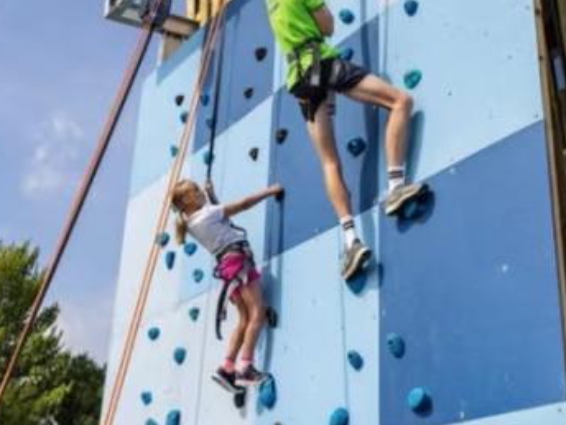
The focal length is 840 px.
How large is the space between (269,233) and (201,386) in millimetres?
1072

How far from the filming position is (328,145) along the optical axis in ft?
14.3

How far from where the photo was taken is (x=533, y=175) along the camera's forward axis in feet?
10.8

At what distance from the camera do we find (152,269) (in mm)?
6076

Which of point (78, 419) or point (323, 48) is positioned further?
point (78, 419)

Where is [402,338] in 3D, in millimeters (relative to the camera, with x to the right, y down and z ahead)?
(519, 538, 3754)

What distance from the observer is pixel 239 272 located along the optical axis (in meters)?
4.76

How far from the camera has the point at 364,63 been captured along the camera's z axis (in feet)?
14.7

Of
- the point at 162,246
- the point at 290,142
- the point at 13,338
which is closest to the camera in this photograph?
the point at 290,142

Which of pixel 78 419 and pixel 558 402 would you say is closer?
pixel 558 402

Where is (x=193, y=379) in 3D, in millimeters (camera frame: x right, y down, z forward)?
(-569, 1038, 5450)

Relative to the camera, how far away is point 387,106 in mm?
4021

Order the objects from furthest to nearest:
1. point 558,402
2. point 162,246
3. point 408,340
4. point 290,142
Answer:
point 162,246 → point 290,142 → point 408,340 → point 558,402

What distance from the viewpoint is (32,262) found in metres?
24.0

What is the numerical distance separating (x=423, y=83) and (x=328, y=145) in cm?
63

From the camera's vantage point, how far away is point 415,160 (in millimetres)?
3927

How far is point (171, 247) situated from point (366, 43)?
2.44 m

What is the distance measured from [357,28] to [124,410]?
10.8 ft

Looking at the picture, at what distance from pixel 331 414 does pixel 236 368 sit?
777 millimetres

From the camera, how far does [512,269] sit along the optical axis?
3.31m

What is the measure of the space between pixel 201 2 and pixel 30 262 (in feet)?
59.7

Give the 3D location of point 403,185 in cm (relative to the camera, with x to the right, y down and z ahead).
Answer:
(56, -13, 389)
